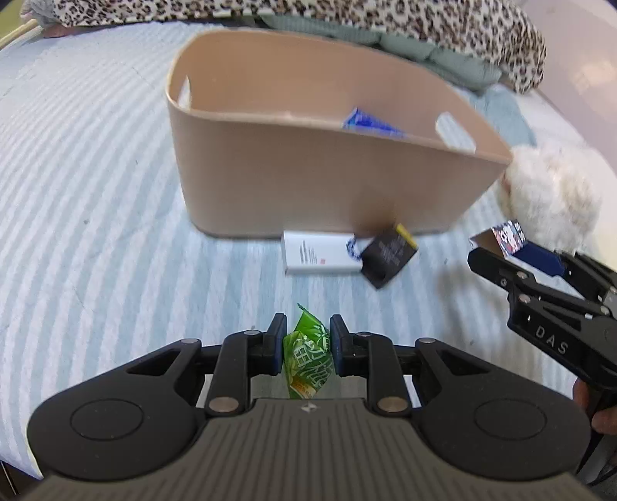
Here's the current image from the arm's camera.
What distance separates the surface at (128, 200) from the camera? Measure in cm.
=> It's 21.6 cm away.
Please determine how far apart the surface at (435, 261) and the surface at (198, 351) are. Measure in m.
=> I'd say 0.244 m.
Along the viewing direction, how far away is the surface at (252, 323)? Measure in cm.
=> 19.4 cm from the camera.
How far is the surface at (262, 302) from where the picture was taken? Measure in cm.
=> The camera is 20.4 cm from the surface at (262, 302).
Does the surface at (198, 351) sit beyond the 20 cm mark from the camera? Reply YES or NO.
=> NO
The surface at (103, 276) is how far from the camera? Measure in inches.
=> Its depth is about 7.0 in.
